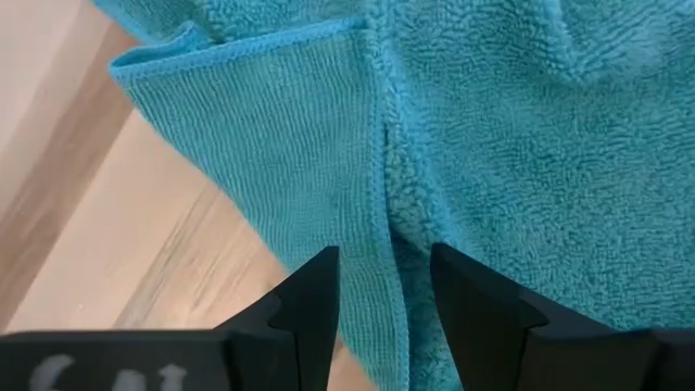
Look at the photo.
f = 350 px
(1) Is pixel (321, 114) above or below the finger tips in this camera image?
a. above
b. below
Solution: a
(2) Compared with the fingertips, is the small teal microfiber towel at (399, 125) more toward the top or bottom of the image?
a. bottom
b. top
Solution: b
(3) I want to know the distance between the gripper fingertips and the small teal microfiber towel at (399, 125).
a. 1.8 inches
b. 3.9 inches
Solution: a
